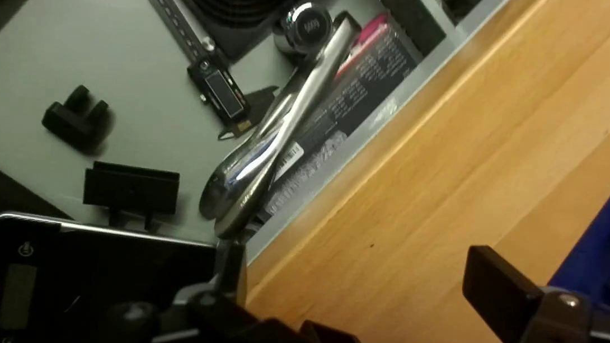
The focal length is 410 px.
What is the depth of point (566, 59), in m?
0.278
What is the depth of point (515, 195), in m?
0.300
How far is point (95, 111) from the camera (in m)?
0.348
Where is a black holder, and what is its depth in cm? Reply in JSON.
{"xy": [122, 188], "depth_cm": 35.4}
